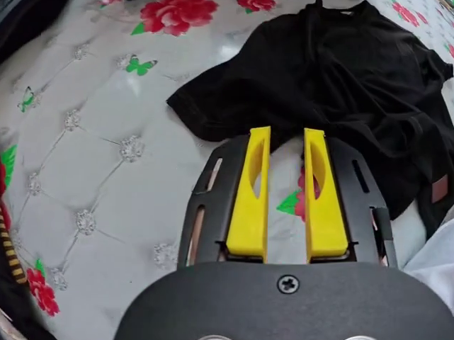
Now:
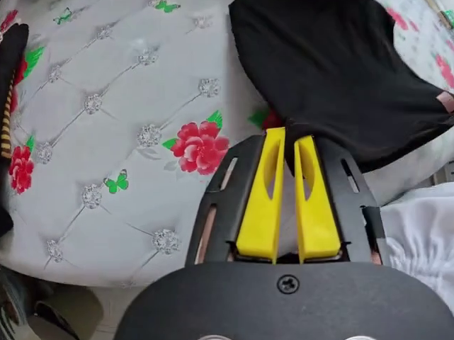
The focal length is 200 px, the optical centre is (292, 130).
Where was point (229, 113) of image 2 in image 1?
hidden
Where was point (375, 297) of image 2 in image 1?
on the gripper
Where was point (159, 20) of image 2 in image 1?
[134, 88]
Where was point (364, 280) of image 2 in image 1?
on the gripper
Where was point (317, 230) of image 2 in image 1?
moved
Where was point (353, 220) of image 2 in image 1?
moved
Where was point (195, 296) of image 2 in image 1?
on the gripper
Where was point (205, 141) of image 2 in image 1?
hidden
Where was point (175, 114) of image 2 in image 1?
hidden
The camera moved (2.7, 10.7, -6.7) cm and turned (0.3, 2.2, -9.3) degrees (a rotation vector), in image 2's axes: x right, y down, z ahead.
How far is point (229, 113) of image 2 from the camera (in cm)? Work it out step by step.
Same point in image 1: hidden, so can't triangulate
Estimated depth ≈ 28.5 cm
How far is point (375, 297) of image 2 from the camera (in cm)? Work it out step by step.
Same point in image 1: it moves with the camera, so can't triangulate
Estimated depth ≈ 4.2 cm
